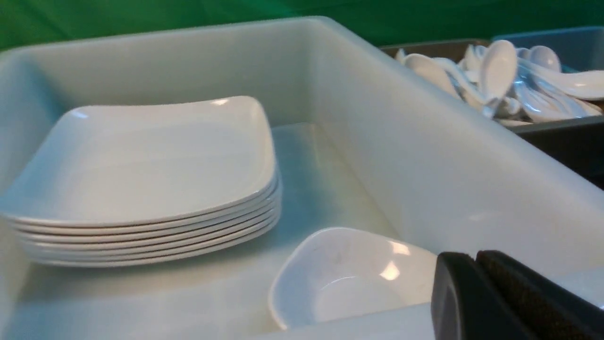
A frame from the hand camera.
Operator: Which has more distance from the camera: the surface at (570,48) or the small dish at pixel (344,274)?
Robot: The surface at (570,48)
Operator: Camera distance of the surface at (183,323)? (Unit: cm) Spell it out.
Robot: Thirty-three centimetres
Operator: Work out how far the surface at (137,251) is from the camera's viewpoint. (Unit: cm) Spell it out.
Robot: Thirty-five centimetres
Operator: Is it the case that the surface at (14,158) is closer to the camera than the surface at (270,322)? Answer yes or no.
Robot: No
